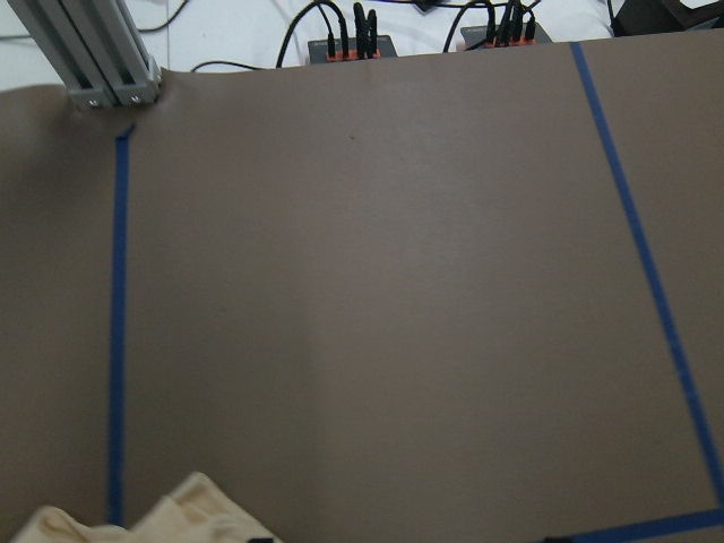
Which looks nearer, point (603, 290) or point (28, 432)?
point (28, 432)

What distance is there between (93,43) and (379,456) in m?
0.352

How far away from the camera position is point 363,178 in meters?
0.418

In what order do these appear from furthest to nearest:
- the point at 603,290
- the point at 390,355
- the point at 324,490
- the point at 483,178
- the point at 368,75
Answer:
the point at 368,75, the point at 483,178, the point at 603,290, the point at 390,355, the point at 324,490

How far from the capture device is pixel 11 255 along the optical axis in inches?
15.01

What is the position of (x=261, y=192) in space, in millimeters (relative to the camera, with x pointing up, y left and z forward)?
(60, 79, 409)

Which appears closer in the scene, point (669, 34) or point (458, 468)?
point (458, 468)

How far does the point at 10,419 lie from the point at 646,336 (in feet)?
1.456

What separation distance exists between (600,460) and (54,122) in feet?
1.584

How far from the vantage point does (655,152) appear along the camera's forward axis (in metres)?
0.440

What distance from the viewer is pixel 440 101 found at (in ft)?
1.470

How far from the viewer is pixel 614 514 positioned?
1.115ft

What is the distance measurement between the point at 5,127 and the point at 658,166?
0.535m

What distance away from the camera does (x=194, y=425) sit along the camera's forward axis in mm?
347

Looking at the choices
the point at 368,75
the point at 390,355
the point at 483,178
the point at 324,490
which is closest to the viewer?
the point at 324,490

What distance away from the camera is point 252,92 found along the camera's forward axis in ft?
1.449

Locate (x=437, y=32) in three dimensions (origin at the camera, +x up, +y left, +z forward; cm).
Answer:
(27.7, -8.6, 61.0)

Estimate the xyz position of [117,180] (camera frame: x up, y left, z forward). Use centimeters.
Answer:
(7.0, 19.1, 40.7)

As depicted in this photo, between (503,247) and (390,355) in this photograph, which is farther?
(503,247)

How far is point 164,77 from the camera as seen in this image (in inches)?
17.45

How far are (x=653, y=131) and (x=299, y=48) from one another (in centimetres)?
37.5

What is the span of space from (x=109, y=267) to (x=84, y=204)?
58 millimetres

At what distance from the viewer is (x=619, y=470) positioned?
35.0 cm
